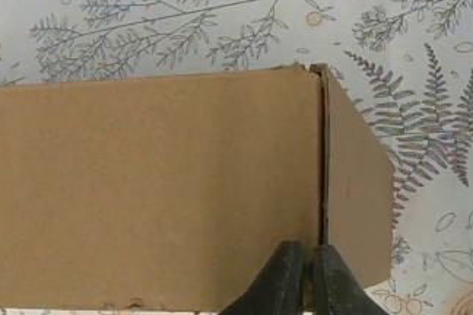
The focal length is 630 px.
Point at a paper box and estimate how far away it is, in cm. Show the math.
Position in the image: (8, 188)
Opposite edges: (29, 86), (44, 307)
Span in the image = sqrt((44 - 29)^2 + (307 - 86)^2) = 222 px
Actual span: about 6.0 cm
Distance from the camera = focal length * actual span / span in the image = 630 * 6.0 / 222 = 17.0 cm
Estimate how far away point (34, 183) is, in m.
0.17
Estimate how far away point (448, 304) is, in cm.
31.9
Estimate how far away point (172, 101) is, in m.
0.16
